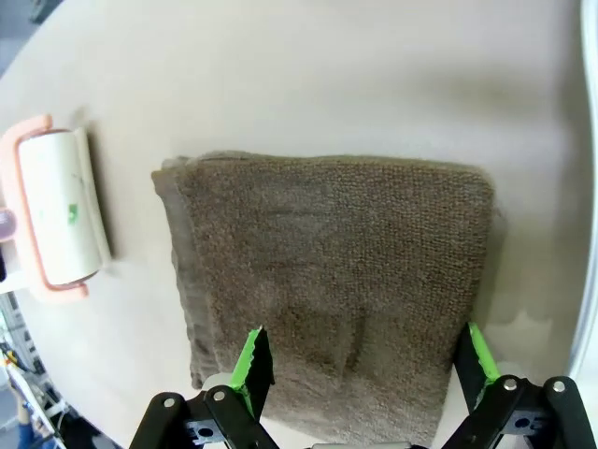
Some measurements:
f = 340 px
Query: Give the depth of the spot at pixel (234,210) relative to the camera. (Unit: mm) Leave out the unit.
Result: 155
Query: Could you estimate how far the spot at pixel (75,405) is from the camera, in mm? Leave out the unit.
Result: 477
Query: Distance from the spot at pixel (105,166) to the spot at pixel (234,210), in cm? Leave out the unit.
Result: 13
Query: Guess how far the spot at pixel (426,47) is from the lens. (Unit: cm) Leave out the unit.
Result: 11
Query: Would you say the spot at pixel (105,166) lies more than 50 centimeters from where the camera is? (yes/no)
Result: No.
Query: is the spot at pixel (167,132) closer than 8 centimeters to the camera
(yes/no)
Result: No.
